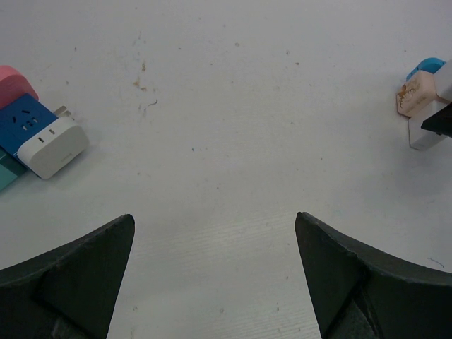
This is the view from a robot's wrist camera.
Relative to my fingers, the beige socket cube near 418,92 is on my right.
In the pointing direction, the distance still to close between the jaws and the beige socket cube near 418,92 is 29.4 cm.
